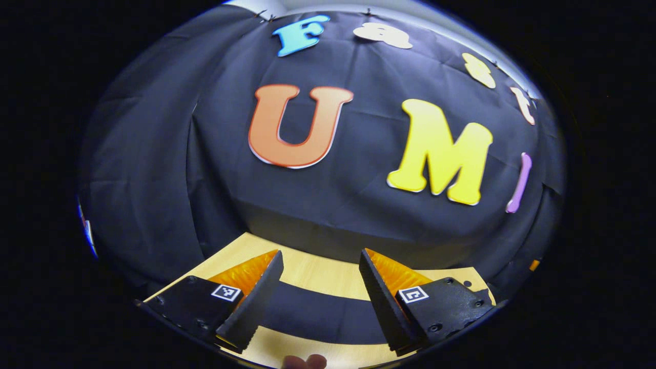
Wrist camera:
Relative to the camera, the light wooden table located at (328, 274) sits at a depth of 457 millimeters.
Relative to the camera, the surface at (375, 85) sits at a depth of 387 millimeters.
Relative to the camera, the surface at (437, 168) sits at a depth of 392 millimeters.
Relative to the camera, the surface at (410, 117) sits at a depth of 381 millimeters.
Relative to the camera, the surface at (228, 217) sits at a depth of 591 millimeters.
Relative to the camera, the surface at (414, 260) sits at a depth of 490 millimeters.
